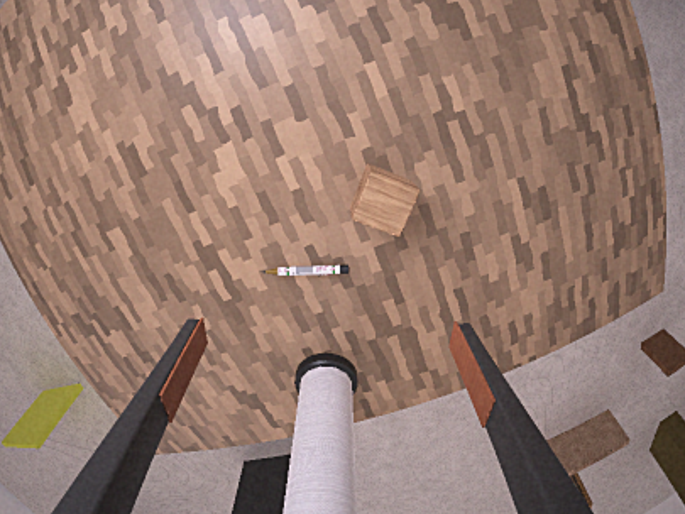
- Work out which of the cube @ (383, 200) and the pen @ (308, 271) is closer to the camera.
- the cube
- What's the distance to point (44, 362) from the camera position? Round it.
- roughly 132 centimeters
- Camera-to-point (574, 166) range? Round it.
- roughly 40 centimeters
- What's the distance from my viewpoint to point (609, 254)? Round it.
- roughly 45 centimeters
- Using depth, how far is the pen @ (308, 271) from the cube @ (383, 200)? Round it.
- roughly 13 centimeters
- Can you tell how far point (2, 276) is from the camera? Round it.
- roughly 114 centimeters
